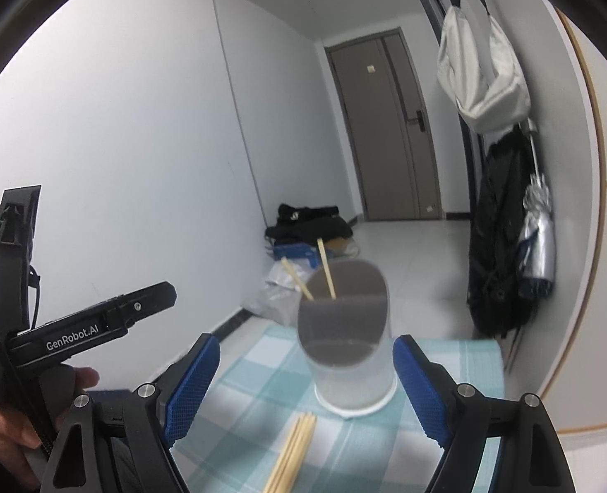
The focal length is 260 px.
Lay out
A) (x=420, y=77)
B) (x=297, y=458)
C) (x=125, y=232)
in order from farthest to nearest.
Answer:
1. (x=420, y=77)
2. (x=125, y=232)
3. (x=297, y=458)

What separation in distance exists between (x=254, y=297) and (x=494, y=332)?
1.160 metres

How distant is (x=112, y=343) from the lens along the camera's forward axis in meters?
0.753

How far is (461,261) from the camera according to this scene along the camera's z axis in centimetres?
140.8

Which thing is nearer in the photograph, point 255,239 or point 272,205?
point 255,239

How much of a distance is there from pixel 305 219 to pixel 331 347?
126.1 cm

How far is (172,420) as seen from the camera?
6.0cm

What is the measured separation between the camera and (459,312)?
3.215 ft

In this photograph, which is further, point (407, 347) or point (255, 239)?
point (255, 239)

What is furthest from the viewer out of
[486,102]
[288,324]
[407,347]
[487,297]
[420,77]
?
[420,77]

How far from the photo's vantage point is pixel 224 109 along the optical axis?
1.251 m

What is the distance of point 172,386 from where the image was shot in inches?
2.80

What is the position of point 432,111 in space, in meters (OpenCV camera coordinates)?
(1.184, -1.292, 1.917)

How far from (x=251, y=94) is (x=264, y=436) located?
1.730 metres

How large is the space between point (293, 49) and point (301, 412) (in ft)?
8.366

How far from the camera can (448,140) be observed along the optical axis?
76.74 inches

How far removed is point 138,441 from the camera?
0.045 m

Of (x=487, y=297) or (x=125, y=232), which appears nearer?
(x=487, y=297)

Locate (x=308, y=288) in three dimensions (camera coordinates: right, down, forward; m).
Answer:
(0.007, 0.052, 0.316)

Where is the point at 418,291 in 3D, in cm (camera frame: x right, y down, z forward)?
(60.6, 23.1, 123.3)

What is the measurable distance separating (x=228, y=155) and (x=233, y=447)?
4.374 ft

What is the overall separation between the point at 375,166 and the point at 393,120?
524 mm

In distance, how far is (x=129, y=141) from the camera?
0.826 meters
